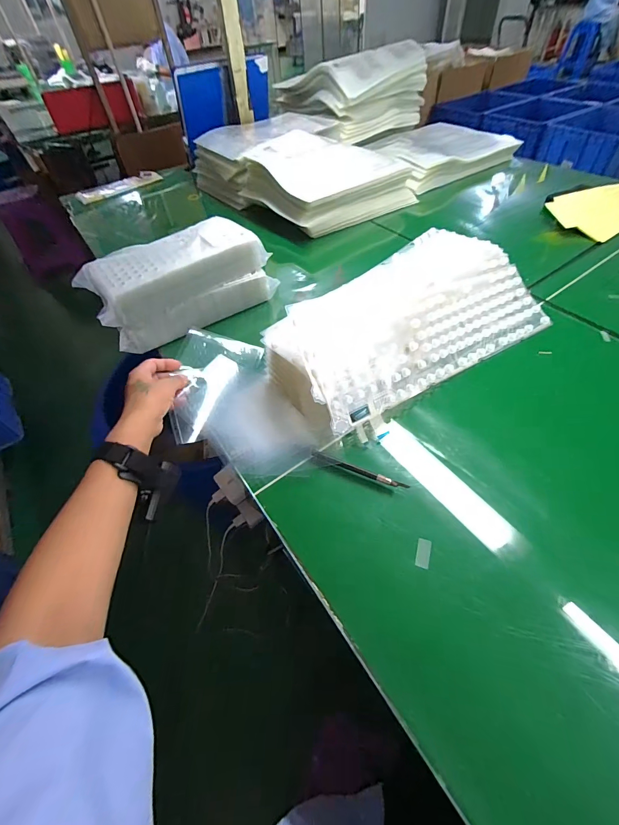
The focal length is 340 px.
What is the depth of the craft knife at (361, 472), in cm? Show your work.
Edges: (312, 454), (408, 488)
Actual size across the view ~ 12.5 cm
Apparent size = sqrt((408 - 312)**2 + (488 - 454)**2) = 102 px
Distance = focal length * actual size / apparent size = 340 * 12.5 / 102 = 41.7 cm
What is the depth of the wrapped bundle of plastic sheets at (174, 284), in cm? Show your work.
Edges: (97, 318), (264, 246)
Actual size across the view ~ 32.0 cm
Apparent size = sqrt((264 - 97)**2 + (318 - 246)**2) = 182 px
Distance = focal length * actual size / apparent size = 340 * 32.0 / 182 = 59.8 cm
